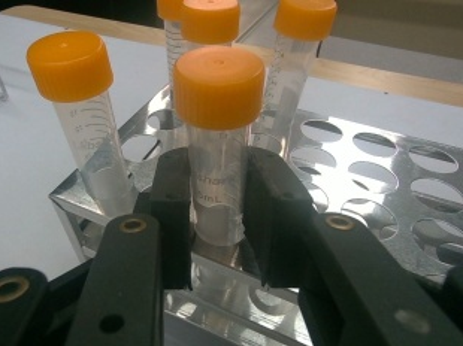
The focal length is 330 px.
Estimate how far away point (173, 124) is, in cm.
15.5
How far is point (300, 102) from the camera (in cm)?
30.8
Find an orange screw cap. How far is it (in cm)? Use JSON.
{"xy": [305, 17], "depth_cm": 11.4}
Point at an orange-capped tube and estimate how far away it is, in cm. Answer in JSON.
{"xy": [67, 55], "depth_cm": 8.2}
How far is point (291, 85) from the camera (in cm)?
13.7
